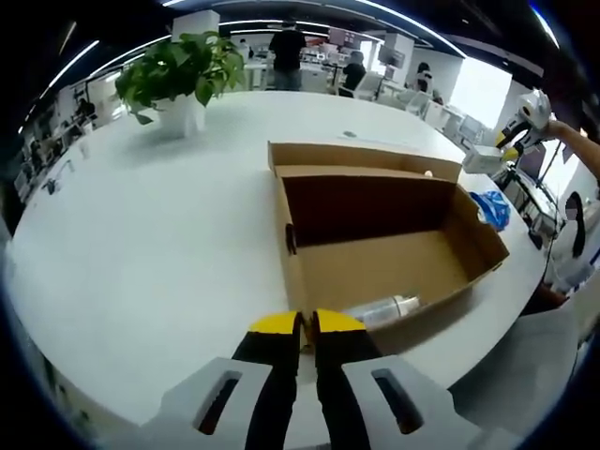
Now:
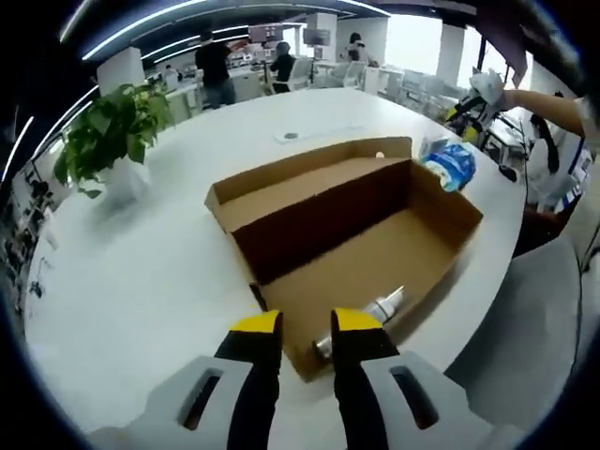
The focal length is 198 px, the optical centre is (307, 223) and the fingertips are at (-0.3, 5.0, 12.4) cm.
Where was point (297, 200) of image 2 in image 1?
[349, 174]
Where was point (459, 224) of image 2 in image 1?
[485, 256]
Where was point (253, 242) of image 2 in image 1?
[299, 198]
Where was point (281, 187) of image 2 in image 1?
[333, 167]
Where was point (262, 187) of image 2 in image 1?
[316, 164]
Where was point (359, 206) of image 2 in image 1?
[400, 208]
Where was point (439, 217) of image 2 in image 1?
[467, 245]
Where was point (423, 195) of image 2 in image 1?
[458, 221]
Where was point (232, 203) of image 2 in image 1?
[282, 166]
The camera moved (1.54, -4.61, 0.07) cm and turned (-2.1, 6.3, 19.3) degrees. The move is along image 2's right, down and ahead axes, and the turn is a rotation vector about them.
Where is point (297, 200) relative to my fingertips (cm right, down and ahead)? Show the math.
Same point in image 1: (349, 174)
Lens distortion: small
With the camera's turn undone = (349, 174) rotated by (2.1, -6.3, -19.3) degrees = (308, 159)
Disparity in y = 159 - 200 = -41 px
Pixels from centre = 159 - 223 = -64 px
Depth = (focal length * move down - pixels from centre * move ahead) / disparity = (198 * (-4.61) - (-64) * 0.07) / (-41) = (-912.78 - (-4.48)) / (-41) = -908.3 / (-41) = 22.2 cm
Right of the camera = (x - centre x) * depth / focal length = (297 - 307) * 22.2 / 198 = -1.1 cm
Down from the camera = (y - centre y) * depth / focal length = (200 - 223) * 22.2 / 198 = -2.6 cm
From the fingertips = (right, down, depth) - fingertips = (-1.1, -2.6, 22.2) - (-0.3, 5.0, 12.4) = (-0.8, -7.6, 9.8) cm
Between the fingers? no
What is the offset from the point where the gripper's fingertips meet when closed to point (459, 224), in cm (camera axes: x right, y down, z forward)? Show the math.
Same point in image 1: (485, 256)
Lens distortion: too large to triangulate
Depth ~ 23.8 cm
Right of the camera ~ 23.4 cm
Down from the camera ~ 0.2 cm
From the fingertips = (right, down, depth) - fingertips = (23.4, 0.2, 23.8) - (-0.3, 5.0, 12.4) = (23.7, -4.8, 11.4) cm
Between the fingers? no
